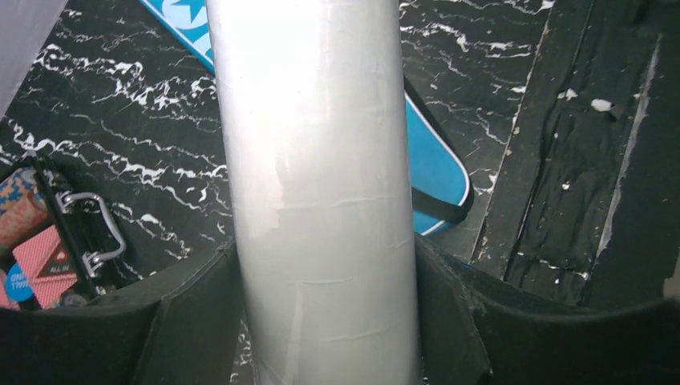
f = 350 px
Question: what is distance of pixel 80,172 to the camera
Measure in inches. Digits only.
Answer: 18.6

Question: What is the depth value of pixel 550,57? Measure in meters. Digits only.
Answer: 0.363

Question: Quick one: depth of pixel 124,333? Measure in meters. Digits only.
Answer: 0.056

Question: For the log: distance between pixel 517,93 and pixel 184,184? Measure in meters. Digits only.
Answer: 0.392

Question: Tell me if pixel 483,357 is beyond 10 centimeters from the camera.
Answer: No.

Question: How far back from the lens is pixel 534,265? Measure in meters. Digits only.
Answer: 0.323

